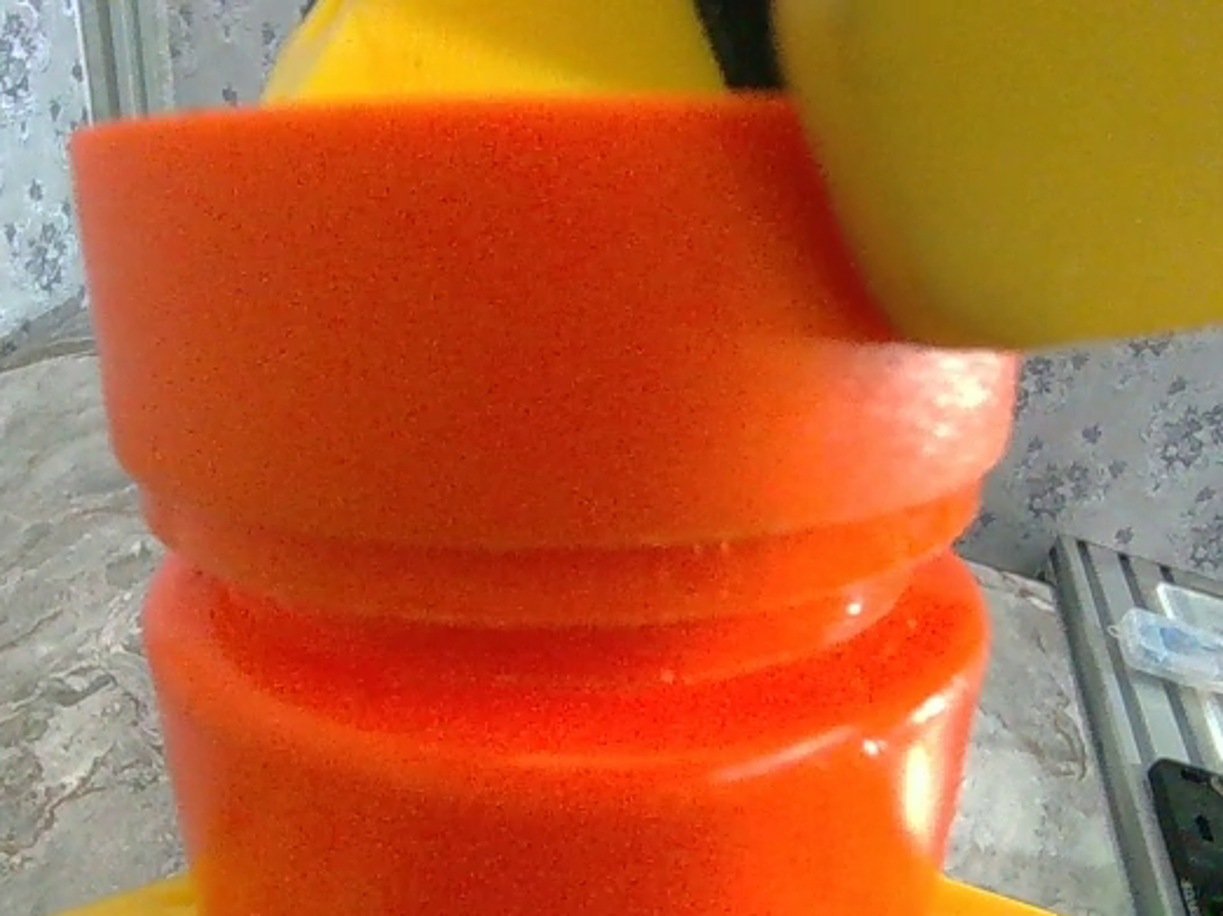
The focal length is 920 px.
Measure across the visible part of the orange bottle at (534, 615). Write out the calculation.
Physical size ~ 5.1 cm
Edges: (146, 623), (980, 606)
Apparent size = sqrt((980 - 146)**2 + (623 - 606)**2) = 834 px
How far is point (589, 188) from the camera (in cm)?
3.6
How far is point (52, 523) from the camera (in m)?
0.491
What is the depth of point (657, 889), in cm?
4.5
